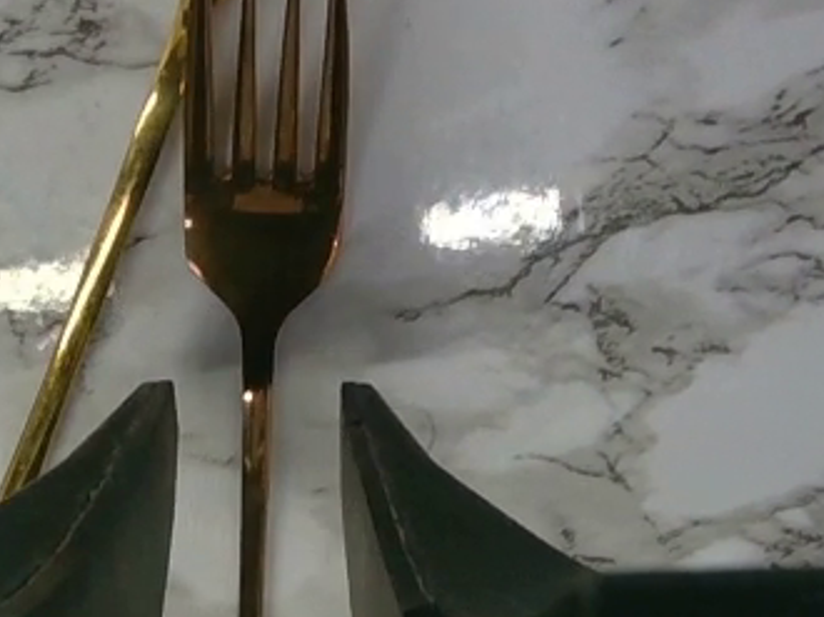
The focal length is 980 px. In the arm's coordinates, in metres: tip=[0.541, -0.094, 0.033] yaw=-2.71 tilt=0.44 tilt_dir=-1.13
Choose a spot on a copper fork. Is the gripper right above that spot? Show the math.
Copper fork: at (258, 213)
Going straight down, the gripper lands at: (259, 369)
Error right in the image ≈ 0.000 m
Error up in the image ≈ 0.027 m
Image right, in the arm's axes = (cos(yaw), sin(yaw)) = (cos(-2.71), sin(-2.71)) = (-0.908, -0.418)
Image up, in the arm's axes = (-sin(yaw), cos(yaw)) = (0.418, -0.908)
Move = error right * image right + error up * image up = 0.000 * (-0.908, -0.418) + 0.027 * (0.418, -0.908) = (0.011, -0.025) m
Target = tip + move = (0.541, -0.094) + (0.011, -0.025) = (0.552, -0.119) m
Distance to move = sqrt(0.011^2 + (-0.025)^2) = 0.027 m
Lined up (within 0.02 m)? 0.027 >= 0.02, so no
